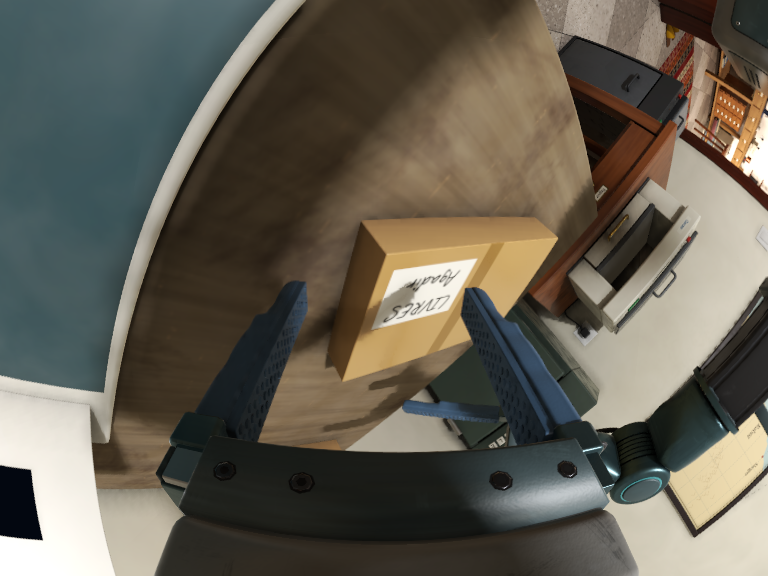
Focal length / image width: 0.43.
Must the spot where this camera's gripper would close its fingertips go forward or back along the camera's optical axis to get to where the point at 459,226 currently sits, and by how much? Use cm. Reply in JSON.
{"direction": "forward", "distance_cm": 6.5}

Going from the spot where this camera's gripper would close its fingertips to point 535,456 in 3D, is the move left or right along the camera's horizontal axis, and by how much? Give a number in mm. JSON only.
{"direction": "right", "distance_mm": 30}

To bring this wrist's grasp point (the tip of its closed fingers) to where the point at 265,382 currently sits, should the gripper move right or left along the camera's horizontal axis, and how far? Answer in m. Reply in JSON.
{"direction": "left", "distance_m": 0.039}

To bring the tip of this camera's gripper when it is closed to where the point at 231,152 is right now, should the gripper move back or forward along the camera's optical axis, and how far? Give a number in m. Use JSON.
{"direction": "back", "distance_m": 0.037}

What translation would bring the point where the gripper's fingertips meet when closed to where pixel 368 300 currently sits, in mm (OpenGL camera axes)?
(-11, -2, -40)

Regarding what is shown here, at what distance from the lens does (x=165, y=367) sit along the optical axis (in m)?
0.202

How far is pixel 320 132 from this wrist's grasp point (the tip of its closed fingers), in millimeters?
91

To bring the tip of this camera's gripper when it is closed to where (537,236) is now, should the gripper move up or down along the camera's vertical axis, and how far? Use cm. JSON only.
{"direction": "up", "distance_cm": 5.2}

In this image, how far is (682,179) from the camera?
1.017 m

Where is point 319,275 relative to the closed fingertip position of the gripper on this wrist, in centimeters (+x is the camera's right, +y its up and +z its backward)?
(-4.5, 1.4, -5.1)

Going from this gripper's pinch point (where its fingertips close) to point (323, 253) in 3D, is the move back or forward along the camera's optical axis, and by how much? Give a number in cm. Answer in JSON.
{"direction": "forward", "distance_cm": 3.8}

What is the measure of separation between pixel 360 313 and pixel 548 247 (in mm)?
195

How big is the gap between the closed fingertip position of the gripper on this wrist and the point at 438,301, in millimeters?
92

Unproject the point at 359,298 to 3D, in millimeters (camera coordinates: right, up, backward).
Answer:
(-16, -7, -219)

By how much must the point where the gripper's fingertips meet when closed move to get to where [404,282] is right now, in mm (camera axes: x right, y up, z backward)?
(12, 9, -41)

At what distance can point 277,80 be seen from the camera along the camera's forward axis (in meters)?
0.117

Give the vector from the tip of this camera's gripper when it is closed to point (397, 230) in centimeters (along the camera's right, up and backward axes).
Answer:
(0.8, 4.2, -3.6)

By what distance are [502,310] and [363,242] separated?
0.671ft

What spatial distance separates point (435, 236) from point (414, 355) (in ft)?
0.444

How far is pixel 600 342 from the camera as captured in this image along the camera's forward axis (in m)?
1.193
